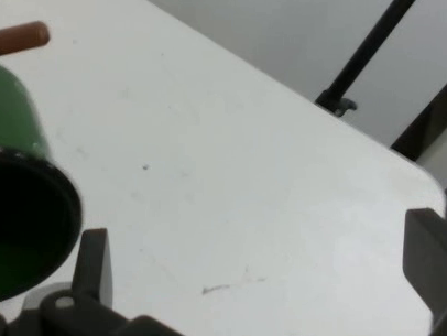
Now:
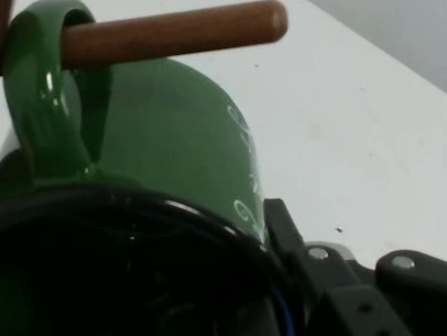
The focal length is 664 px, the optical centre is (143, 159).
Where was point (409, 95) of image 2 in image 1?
[199, 55]
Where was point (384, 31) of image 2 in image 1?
out of view
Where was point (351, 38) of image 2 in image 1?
[154, 10]
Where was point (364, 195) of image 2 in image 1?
[162, 139]
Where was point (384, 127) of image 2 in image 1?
[179, 83]
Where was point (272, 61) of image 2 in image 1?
[89, 35]
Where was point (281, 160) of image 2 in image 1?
[97, 117]
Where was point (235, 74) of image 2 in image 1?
[58, 49]
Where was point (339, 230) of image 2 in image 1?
[142, 167]
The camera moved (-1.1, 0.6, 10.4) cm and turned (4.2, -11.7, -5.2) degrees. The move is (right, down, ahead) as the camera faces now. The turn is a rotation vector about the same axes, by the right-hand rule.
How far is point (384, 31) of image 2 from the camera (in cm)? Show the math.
In image 1: out of view, so can't triangulate
Depth ≈ 91.8 cm
